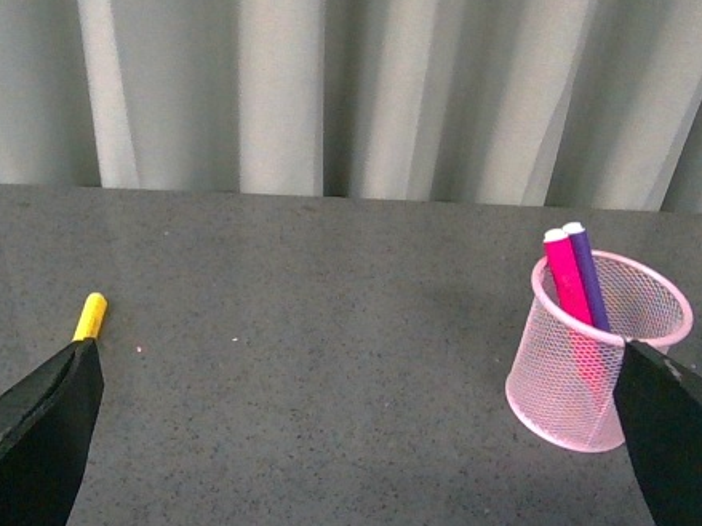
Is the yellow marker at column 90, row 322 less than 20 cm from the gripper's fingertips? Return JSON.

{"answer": false}

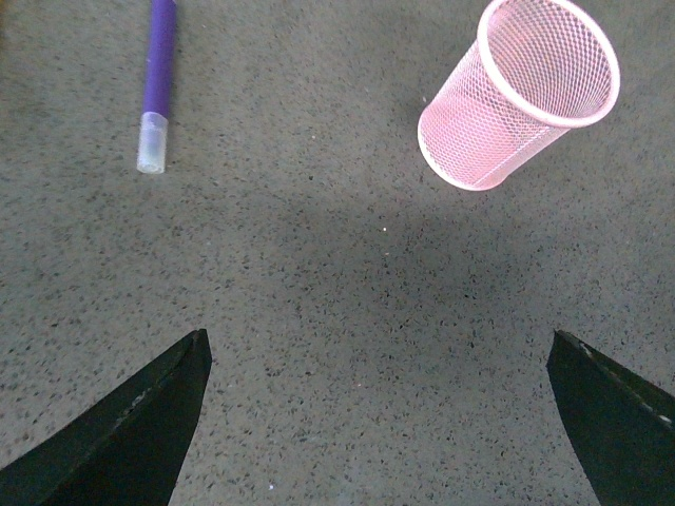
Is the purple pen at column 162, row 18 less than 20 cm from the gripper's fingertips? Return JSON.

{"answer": false}

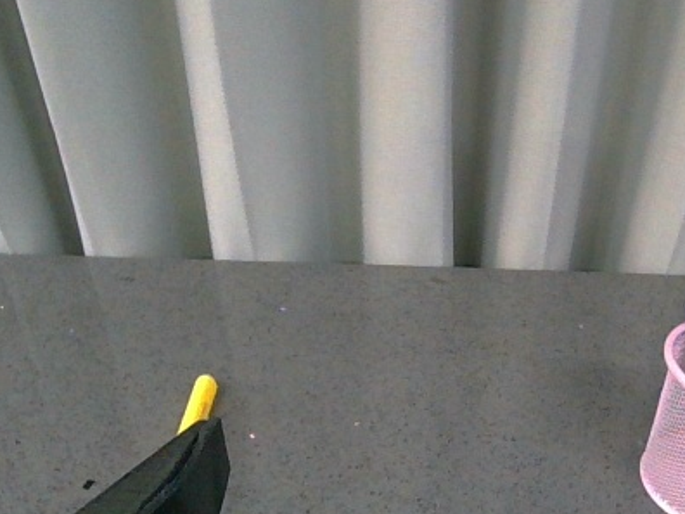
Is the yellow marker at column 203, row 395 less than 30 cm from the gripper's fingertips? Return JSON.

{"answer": false}

